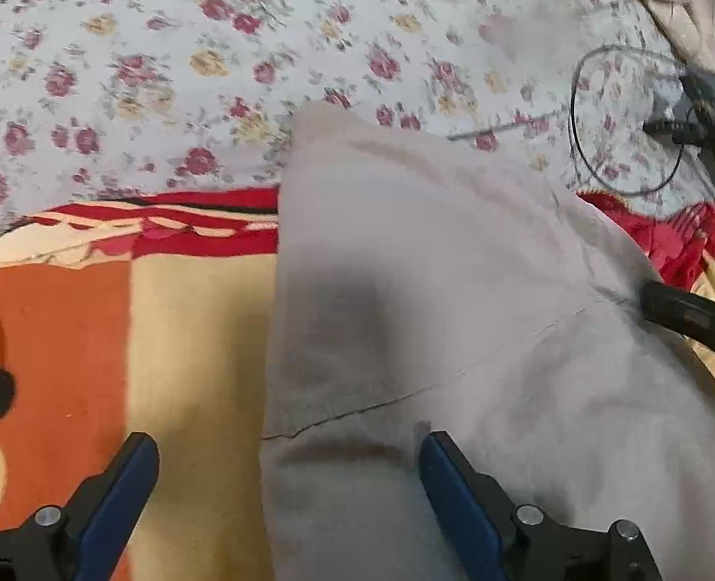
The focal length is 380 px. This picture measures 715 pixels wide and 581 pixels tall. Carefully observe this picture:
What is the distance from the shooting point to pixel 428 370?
0.445 feet

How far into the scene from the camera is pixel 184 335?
0.187m

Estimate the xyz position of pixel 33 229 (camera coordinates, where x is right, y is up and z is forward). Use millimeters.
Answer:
(-251, 58, 222)

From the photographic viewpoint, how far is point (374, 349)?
136mm

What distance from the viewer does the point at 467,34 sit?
30.5 cm

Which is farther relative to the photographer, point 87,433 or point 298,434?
point 87,433

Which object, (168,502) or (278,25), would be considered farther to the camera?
(278,25)

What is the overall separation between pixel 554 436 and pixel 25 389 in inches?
9.99

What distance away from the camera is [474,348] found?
0.144m

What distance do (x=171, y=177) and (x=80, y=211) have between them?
0.261 ft

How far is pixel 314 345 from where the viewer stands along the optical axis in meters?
0.134

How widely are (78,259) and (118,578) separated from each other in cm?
21.5

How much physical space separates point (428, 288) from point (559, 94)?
0.357m

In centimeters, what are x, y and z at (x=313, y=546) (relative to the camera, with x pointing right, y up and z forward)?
(-1.0, -7.5, 9.4)

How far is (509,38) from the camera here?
1.050ft

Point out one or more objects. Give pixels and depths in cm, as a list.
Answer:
- grey garment (462,361): 14.0 cm
- floral sheet (89,63): 20.3 cm

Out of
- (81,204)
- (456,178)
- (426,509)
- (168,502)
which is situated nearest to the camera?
(426,509)

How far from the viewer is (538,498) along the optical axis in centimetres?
11.0
